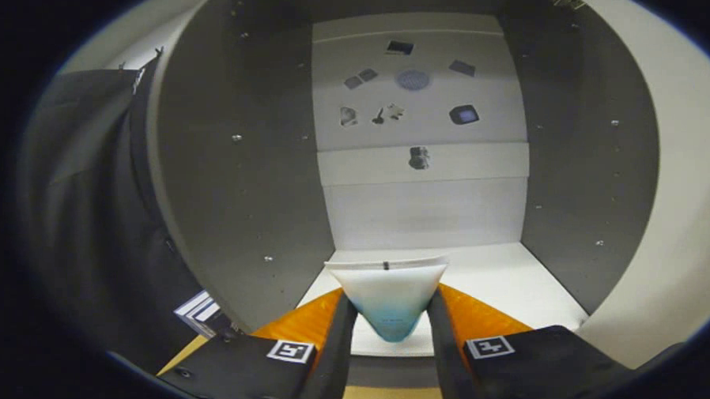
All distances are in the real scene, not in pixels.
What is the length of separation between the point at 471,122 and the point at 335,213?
0.314 metres

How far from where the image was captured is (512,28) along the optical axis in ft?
0.935

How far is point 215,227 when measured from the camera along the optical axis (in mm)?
216

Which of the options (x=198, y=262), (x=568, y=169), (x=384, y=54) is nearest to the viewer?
(x=198, y=262)

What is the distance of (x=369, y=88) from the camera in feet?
1.375

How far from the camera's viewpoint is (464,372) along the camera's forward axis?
0.061 m

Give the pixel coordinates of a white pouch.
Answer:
(388, 292)

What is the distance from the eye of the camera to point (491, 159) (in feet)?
1.301

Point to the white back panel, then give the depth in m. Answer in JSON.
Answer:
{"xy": [423, 103], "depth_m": 0.405}

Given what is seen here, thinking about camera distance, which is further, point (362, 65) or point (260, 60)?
point (362, 65)

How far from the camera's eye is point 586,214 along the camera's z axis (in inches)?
8.42

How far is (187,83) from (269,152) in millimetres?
160

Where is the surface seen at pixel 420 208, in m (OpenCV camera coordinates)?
(0.117, 0.020, 0.455)

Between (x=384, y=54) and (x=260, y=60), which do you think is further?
(x=384, y=54)

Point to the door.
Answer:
(692, 166)

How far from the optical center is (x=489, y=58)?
0.349 meters

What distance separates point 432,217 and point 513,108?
0.896 feet

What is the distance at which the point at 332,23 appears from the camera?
40.1 cm

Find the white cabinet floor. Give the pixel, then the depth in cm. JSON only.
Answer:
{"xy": [510, 285], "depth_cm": 31.3}

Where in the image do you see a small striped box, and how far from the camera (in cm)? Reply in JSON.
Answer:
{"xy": [202, 312], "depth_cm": 38.9}

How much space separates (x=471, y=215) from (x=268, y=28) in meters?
0.495

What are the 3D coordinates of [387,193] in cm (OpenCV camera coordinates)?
(5.8, -1.1, 46.1)
